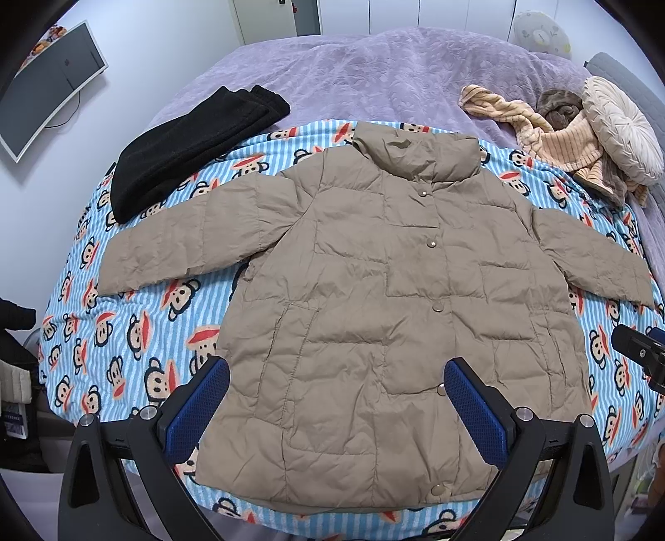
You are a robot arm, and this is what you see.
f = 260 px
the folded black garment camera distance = 17.8 in
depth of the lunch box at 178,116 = Not in frame
